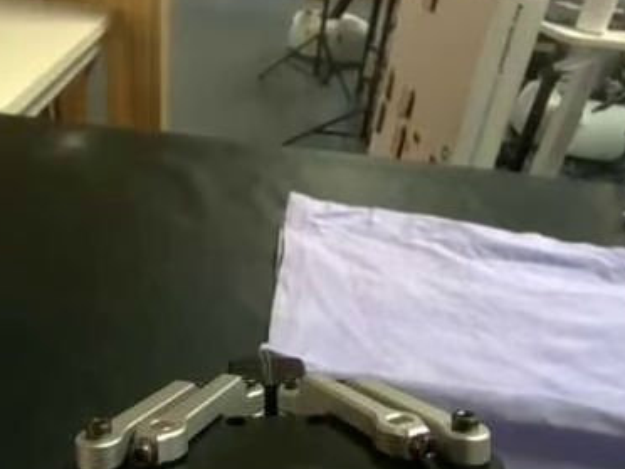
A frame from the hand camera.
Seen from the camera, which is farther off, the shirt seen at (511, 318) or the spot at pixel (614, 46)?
the spot at pixel (614, 46)
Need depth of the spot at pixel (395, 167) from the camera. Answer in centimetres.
around 59.3 centimetres
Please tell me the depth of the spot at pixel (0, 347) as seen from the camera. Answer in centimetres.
around 30.3 centimetres
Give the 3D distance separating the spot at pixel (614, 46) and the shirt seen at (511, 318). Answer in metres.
around 1.148 metres
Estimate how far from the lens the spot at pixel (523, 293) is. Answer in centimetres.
around 43.0 centimetres
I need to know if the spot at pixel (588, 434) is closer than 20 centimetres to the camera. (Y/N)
N
